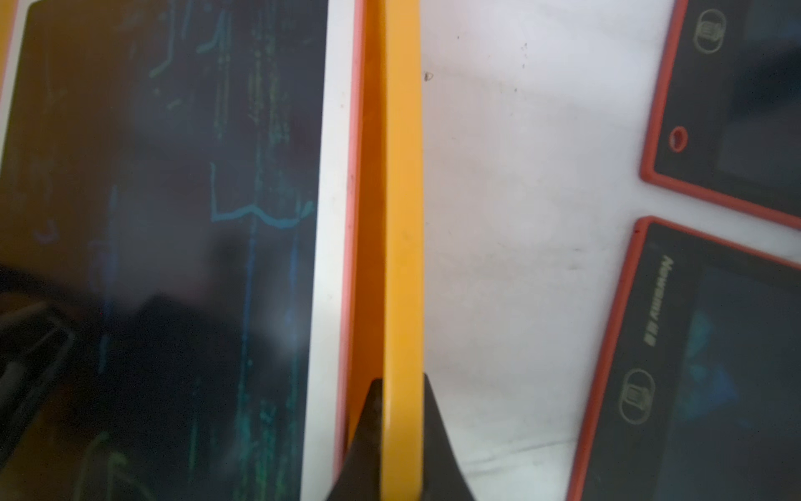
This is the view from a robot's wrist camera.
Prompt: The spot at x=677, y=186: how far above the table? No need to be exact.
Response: 0 centimeters

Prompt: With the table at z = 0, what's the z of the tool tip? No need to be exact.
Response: 3 centimeters

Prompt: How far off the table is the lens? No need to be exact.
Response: 13 centimeters

